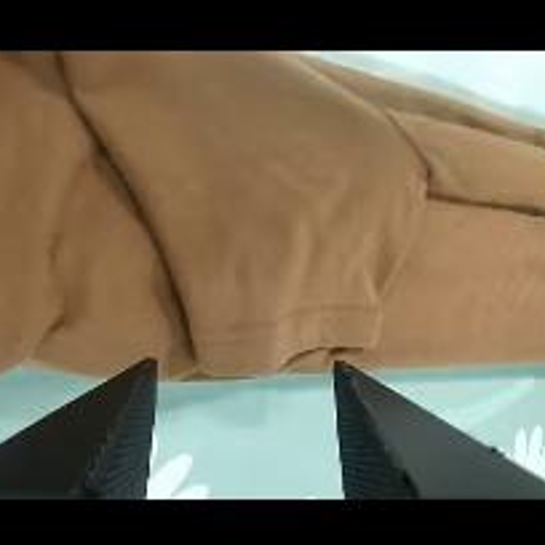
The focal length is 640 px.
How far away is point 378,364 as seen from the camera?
345 millimetres

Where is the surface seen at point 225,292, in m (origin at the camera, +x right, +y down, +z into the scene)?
(-0.021, 0.009, 0.283)

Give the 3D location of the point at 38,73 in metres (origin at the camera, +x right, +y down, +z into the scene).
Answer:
(-0.090, -0.077, 0.248)

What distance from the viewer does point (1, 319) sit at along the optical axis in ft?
0.79

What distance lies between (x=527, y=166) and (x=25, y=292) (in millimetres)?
298

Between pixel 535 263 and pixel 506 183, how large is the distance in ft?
0.19

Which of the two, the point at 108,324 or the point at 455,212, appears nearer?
the point at 108,324

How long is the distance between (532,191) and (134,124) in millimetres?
253

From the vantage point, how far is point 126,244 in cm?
27.0

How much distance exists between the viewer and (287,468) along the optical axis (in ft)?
1.08

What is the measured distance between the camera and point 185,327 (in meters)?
0.29

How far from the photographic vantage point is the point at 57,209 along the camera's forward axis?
0.839 ft

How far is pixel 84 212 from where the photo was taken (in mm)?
262

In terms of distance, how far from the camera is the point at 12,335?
243 millimetres

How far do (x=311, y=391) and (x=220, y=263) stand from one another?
96 mm

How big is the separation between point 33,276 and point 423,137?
8.40 inches

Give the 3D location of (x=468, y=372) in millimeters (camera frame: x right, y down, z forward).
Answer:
(122, 62, 400)

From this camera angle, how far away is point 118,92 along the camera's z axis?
0.855 ft

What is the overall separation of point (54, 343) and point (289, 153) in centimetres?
13.4

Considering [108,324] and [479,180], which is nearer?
[108,324]
